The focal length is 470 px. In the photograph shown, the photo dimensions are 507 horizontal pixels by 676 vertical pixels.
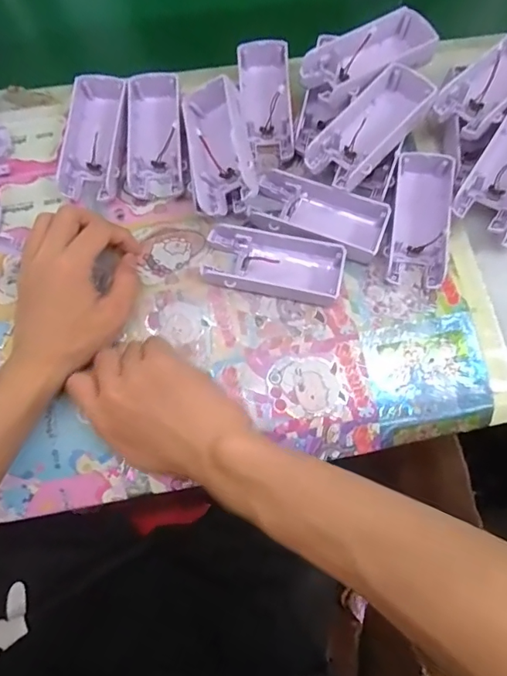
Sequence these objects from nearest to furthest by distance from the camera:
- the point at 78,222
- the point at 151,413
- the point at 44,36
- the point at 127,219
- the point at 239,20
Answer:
1. the point at 151,413
2. the point at 78,222
3. the point at 127,219
4. the point at 239,20
5. the point at 44,36

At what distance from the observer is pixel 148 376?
1.013 ft

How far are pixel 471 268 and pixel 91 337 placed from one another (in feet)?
0.993

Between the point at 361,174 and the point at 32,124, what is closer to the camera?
the point at 361,174

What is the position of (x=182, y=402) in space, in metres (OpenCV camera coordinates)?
(-0.046, 0.041, 0.300)

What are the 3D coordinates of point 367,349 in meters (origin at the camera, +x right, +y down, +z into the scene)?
(0.090, 0.009, 0.369)

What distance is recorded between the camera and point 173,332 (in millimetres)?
374

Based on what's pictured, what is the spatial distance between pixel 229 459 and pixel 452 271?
24.0 centimetres

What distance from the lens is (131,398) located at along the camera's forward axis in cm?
30.9

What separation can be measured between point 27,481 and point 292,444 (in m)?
0.204

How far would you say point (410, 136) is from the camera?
40.9cm

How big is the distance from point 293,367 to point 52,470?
0.656ft

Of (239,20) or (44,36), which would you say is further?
(44,36)

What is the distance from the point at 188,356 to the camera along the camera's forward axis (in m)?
0.370

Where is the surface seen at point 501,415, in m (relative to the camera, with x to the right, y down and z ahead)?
(0.196, 0.061, 0.370)

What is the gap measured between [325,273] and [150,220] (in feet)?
0.512

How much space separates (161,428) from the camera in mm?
303

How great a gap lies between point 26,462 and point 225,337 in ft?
0.581

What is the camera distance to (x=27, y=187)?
0.405 meters

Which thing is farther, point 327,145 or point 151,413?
point 327,145

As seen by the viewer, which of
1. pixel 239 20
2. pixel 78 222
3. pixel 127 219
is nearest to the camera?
pixel 78 222

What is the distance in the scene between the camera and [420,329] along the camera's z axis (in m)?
0.372

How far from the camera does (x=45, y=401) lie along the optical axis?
1.086 ft
